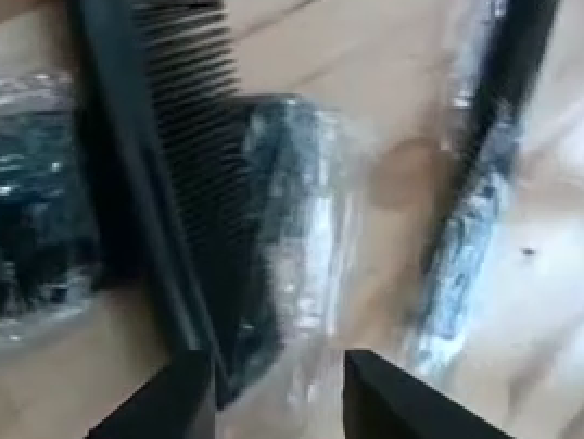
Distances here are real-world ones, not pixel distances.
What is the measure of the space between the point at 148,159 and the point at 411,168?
8.2 centimetres

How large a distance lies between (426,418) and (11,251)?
0.208 ft

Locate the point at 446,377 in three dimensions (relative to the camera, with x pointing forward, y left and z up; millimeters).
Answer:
(211, -45, -47)

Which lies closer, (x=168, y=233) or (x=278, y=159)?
(x=168, y=233)

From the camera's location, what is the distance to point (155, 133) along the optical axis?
11.3 cm

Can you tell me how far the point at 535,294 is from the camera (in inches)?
9.64

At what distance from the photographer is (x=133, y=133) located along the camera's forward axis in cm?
10.9

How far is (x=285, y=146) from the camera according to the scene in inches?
5.52

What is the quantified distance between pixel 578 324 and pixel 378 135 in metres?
0.16

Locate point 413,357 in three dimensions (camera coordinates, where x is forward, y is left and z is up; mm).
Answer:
(195, -32, -38)

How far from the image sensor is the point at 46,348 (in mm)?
109

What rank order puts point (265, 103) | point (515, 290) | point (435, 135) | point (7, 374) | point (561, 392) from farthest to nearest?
point (561, 392) → point (515, 290) → point (435, 135) → point (265, 103) → point (7, 374)

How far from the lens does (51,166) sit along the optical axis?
0.10 metres

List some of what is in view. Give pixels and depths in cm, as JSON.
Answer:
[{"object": "unwrapped comb", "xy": [153, 103], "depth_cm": 11.3}]

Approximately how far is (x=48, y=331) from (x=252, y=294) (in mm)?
42

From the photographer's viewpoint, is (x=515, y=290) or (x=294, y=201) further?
(x=515, y=290)

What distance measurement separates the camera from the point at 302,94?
14.3 centimetres

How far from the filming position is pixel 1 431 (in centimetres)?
10.6
